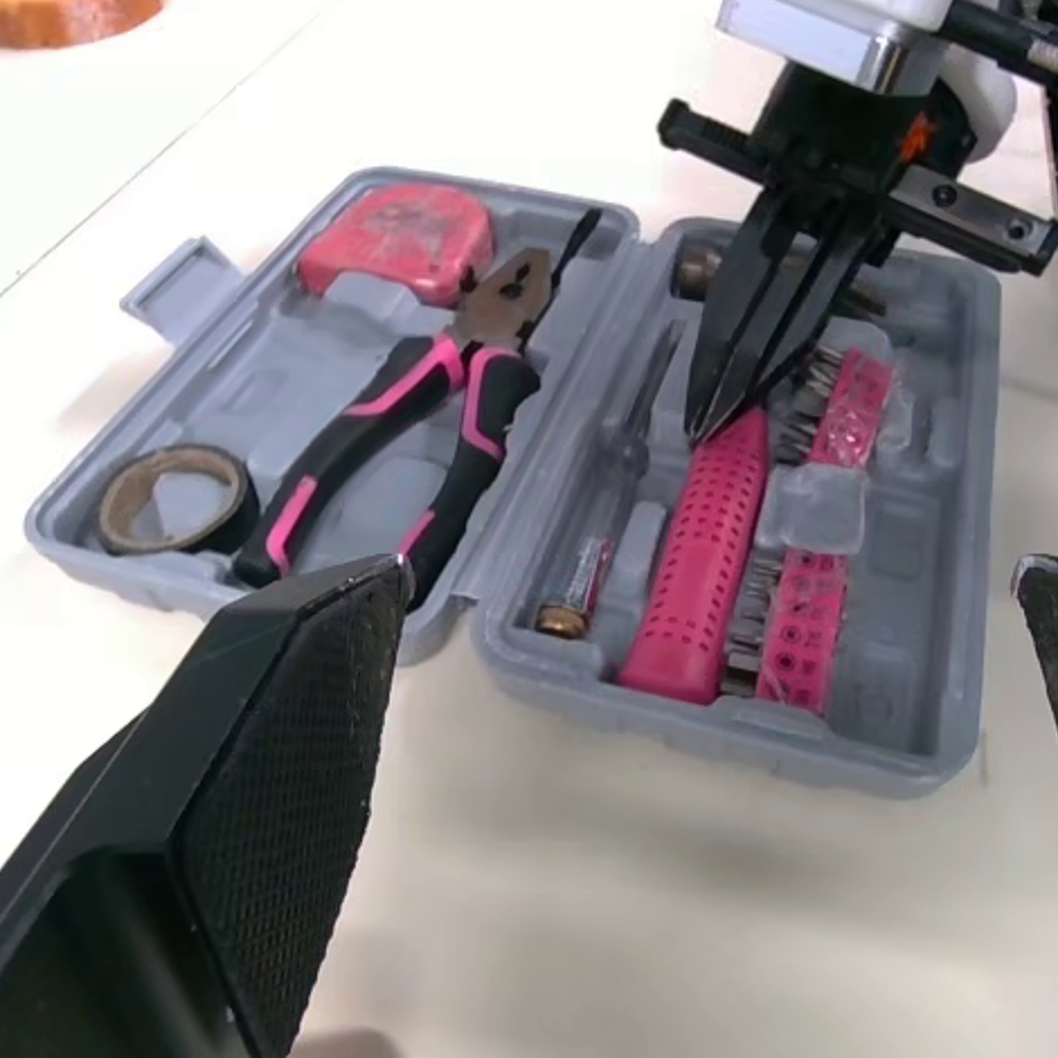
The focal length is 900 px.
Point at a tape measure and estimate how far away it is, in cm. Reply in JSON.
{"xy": [390, 237], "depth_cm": 31.8}
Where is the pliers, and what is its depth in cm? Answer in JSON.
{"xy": [363, 431], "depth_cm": 26.3}
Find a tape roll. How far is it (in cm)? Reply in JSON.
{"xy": [160, 496], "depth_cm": 25.3}
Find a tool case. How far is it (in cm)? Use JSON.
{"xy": [201, 406], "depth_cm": 27.7}
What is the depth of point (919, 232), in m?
0.229
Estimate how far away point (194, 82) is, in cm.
44.3
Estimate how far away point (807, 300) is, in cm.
23.9
